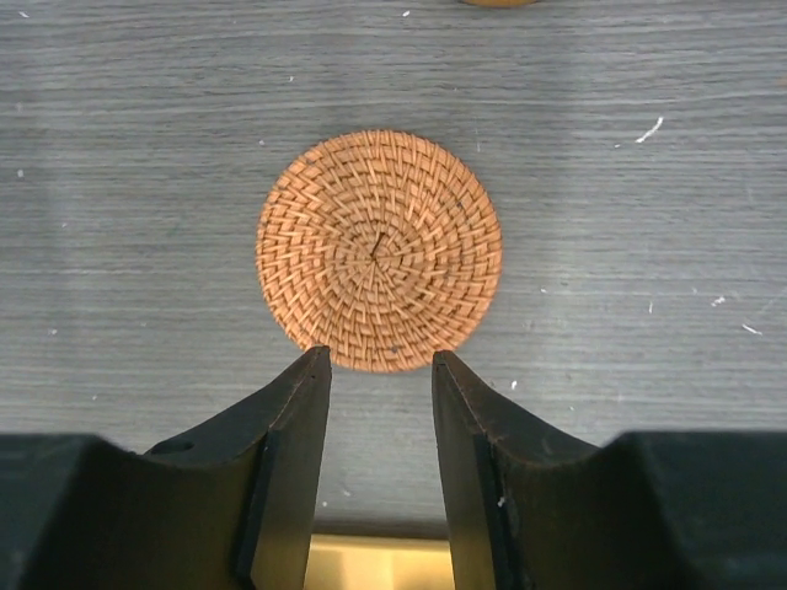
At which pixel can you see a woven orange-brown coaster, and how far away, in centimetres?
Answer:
(379, 250), 19 cm
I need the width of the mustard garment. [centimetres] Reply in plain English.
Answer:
I can't see the mustard garment here.
